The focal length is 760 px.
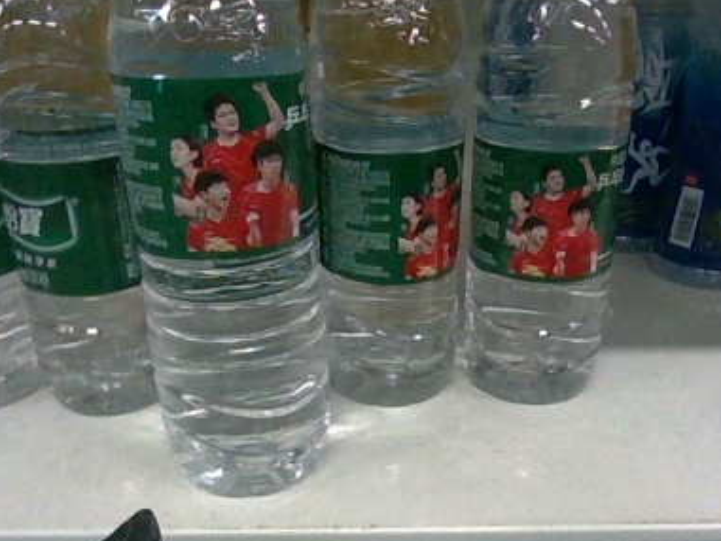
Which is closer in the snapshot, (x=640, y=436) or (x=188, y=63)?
(x=188, y=63)

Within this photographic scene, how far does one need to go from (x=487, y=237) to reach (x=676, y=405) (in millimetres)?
120

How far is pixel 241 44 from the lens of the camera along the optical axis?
0.221 meters

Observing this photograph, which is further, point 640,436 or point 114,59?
point 640,436

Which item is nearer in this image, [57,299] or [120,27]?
[120,27]

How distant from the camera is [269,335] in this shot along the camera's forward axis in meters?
0.259

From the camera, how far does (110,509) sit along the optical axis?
0.275 m

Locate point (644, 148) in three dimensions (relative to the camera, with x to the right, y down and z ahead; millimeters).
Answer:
(181, -77, 484)

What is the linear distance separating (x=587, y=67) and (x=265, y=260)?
0.458 ft

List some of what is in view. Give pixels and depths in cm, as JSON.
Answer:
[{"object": "white shelf", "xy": [689, 437], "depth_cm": 31.0}]

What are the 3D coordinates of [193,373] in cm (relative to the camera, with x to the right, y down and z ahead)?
(-5.7, 3.6, 26.2)

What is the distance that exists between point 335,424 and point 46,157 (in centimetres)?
15.4

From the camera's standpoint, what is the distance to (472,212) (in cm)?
32.4

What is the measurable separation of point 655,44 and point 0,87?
0.345 meters

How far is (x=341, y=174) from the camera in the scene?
11.73 inches

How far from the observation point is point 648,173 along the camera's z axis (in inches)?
19.31

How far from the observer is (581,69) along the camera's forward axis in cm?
28.3

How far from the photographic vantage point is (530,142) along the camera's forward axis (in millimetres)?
293
